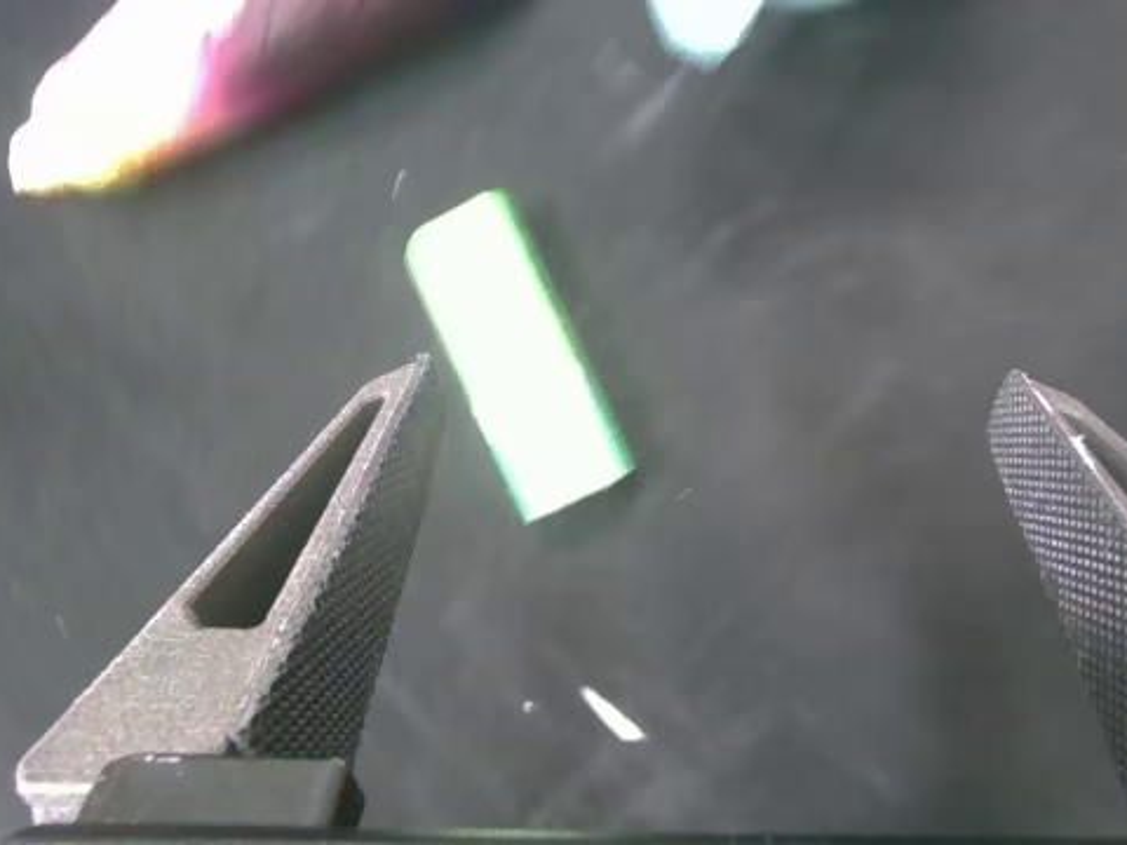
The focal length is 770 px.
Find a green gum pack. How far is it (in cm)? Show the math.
Pixel: (520, 355)
Edges: (446, 213), (582, 499)
Apparent size = √((582 - 446)² + (499 - 213)²) = 317 px
Actual size ≈ 8.2 cm
Distance from the camera = focal length · actual size / apparent size = 770 · 8.2 / 317 = 19.9 cm
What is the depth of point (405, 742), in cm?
21.6
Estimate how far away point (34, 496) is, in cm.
23.1
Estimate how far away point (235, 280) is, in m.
0.221
